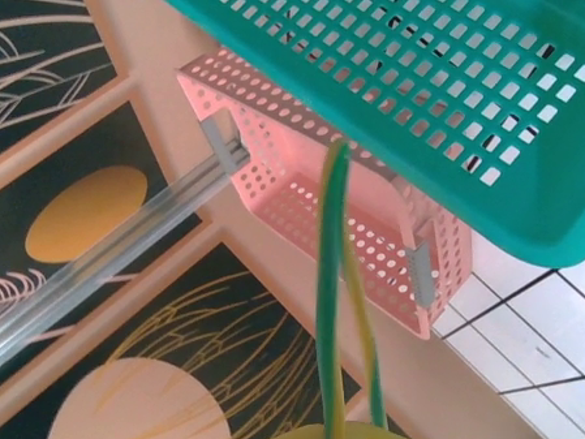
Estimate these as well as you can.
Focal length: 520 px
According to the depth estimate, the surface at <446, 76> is 26 cm from the camera.
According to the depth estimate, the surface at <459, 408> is 70 cm from the camera.
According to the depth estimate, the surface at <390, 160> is 26 cm from the camera.
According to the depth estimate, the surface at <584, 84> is 24 cm from the camera.
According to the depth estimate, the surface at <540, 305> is 43 cm from the camera.
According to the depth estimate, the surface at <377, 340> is 74 cm from the camera.
